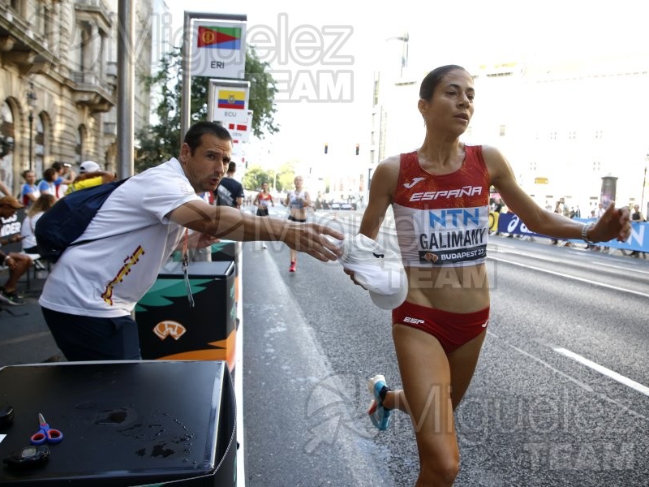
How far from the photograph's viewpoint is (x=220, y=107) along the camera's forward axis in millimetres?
13550

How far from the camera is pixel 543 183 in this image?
162ft

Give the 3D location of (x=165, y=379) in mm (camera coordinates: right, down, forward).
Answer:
(-585, 501, 1998)

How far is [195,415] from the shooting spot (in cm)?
175

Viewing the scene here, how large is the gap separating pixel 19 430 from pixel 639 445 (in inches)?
142

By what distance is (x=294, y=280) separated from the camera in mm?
10919

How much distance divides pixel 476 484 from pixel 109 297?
2188mm

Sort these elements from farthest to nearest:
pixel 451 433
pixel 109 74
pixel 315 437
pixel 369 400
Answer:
pixel 109 74 → pixel 369 400 → pixel 315 437 → pixel 451 433

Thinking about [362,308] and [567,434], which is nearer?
[567,434]

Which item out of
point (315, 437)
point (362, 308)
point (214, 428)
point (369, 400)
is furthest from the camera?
point (362, 308)

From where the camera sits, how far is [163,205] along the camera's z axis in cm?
236

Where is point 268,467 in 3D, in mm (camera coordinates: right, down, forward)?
(-330, 1334, 3210)

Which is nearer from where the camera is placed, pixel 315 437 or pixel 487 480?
pixel 487 480

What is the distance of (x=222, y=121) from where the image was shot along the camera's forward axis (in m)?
13.7

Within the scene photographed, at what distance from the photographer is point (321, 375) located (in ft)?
16.1

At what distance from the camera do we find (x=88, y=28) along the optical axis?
95.5ft

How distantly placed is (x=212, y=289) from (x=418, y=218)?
187 centimetres

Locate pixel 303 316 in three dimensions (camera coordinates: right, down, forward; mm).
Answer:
(-284, 1013, 7440)

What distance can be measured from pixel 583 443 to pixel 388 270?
2.25 metres

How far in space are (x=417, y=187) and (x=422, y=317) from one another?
667 millimetres

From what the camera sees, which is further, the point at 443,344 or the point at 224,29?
the point at 224,29

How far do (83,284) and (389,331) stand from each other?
4490 millimetres

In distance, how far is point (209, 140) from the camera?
2.66m
